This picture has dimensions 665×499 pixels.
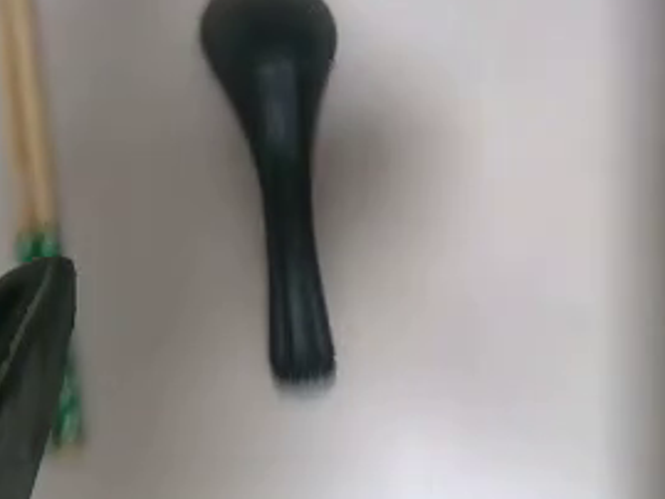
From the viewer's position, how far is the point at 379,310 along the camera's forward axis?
28.4 centimetres

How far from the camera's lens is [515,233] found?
289 millimetres

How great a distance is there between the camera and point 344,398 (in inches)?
11.00

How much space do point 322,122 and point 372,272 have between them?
2.19 inches

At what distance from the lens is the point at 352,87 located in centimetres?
28.7

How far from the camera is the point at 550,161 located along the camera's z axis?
288mm

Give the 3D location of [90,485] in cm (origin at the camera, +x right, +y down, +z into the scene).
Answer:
(-8.2, 8.0, 26.7)

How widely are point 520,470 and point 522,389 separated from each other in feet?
0.095

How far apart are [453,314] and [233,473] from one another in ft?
0.311

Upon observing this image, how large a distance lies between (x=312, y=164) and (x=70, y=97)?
8.8 centimetres

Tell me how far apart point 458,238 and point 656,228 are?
72mm

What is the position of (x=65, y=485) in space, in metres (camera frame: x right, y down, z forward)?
(-0.090, 0.080, 0.267)

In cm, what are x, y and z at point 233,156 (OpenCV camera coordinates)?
(-3.5, -3.2, 28.6)

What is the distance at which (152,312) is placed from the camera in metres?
0.277

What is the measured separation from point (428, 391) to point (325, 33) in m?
0.127

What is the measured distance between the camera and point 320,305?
10.61 inches

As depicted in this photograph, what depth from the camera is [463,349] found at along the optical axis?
285 mm

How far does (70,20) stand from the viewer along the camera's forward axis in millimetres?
281
